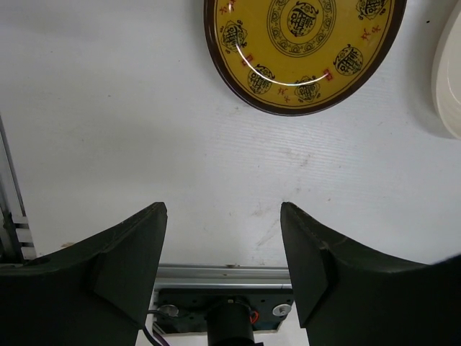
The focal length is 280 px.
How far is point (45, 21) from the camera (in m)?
0.203
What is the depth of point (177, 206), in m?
0.308
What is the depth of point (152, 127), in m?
0.256
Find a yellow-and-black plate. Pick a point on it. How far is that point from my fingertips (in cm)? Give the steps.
Where the fingertips would meet: at (221, 207), depth ≈ 14.9 cm
Yellow-and-black plate: at (293, 57), depth ≈ 23.0 cm
Ahead = object depth - fingertip depth = 23.0 - 14.9 = 8.1 cm
Right of the fingertips ≈ 5.6 cm
Down from the fingertips ≈ -11.4 cm
Straight-line distance = √(ahead² + right² + down²) = √(8.1² + 5.6² + (-11.4)²) = 15.1 cm
